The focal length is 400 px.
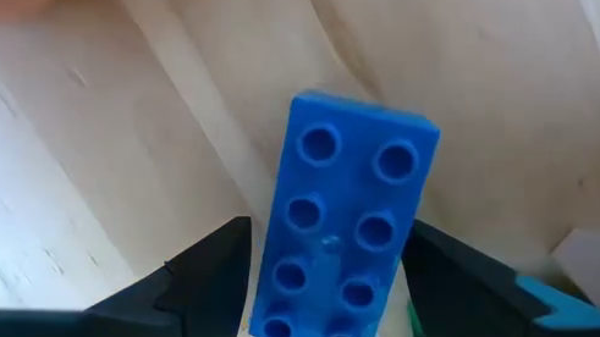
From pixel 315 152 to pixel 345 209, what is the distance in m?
0.014

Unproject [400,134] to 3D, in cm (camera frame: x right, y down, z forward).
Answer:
(2.0, -0.7, 8.0)

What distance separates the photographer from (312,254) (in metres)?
0.090

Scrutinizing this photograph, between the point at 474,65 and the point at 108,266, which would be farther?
the point at 108,266

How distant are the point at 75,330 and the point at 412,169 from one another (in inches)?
2.52

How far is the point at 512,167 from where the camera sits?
0.326 ft

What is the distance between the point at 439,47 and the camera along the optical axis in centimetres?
9.5

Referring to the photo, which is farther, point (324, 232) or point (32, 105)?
point (32, 105)

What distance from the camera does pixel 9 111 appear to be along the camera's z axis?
0.410 feet

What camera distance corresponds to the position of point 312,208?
0.087 metres

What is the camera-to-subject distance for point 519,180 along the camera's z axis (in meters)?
0.100

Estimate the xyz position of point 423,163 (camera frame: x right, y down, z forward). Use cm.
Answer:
(2.5, -0.1, 8.1)

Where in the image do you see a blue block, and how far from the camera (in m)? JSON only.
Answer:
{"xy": [345, 227], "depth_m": 0.087}

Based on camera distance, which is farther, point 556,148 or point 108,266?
point 108,266

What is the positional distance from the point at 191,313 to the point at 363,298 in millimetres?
44

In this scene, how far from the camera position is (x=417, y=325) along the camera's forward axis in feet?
0.386

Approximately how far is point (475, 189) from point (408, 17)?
0.047m

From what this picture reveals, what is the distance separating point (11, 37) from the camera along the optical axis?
0.121 metres
